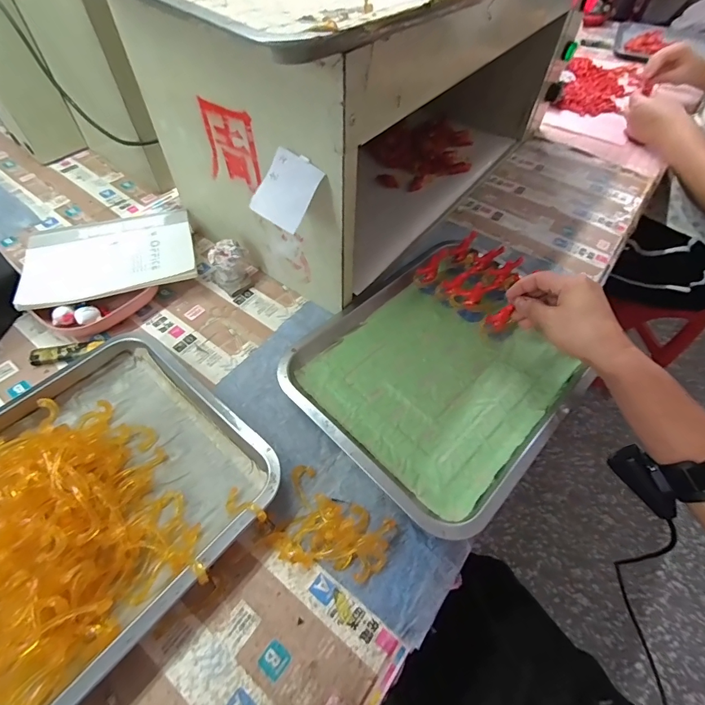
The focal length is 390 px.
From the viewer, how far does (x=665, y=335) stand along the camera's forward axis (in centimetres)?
127.9

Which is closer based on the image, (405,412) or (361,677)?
(361,677)

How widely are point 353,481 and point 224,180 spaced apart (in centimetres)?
36.1

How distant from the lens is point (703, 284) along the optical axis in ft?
2.425

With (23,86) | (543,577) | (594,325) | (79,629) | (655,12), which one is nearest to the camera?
(79,629)

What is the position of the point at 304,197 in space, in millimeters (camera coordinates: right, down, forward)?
(-42, -138, 343)

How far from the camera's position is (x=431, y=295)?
509 millimetres

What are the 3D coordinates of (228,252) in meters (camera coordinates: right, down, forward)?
(-0.152, -0.122, 0.472)

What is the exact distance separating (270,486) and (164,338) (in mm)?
238

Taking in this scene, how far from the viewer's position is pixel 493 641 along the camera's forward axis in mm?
422

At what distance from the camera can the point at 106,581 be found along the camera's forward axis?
0.999 feet

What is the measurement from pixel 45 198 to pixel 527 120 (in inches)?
32.34

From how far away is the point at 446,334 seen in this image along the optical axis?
0.479 m

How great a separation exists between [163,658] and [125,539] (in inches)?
3.60

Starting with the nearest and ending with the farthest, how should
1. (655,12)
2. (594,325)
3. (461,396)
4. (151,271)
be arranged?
(594,325), (461,396), (151,271), (655,12)

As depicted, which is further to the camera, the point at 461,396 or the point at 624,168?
the point at 624,168

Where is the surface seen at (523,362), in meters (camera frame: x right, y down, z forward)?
(0.203, 0.012, 0.456)

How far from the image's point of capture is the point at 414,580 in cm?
32.6

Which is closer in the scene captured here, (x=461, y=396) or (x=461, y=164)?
(x=461, y=396)

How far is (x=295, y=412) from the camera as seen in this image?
1.340ft

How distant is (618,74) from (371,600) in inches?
46.08

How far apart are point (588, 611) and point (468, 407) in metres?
0.838

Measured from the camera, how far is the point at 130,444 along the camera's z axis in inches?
14.80
